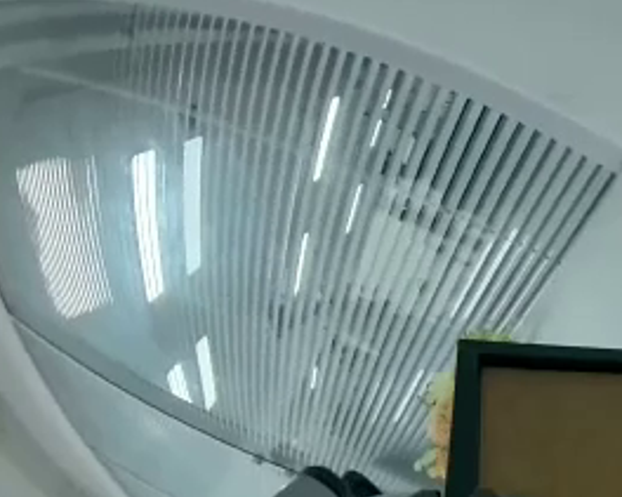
What's the depth to the spot at (389, 154)? Report lengths in centimetres. About 48 cm from the camera.
The spot at (566, 62) is how far from the spot at (147, 481)? Report lengths in centimetres. About 254 cm apart.
Which is closer: the spot at (371, 286), the spot at (147, 481)? The spot at (371, 286) is the nearer one.
